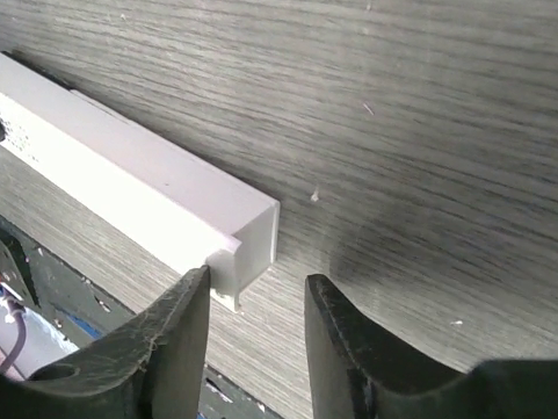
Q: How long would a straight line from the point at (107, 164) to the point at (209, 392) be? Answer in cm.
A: about 15.8 cm
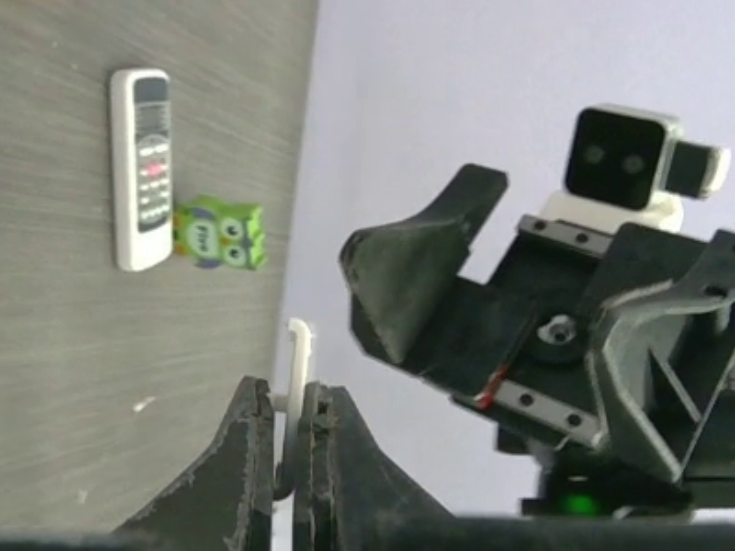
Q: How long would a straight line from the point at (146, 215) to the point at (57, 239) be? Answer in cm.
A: about 7.7 cm
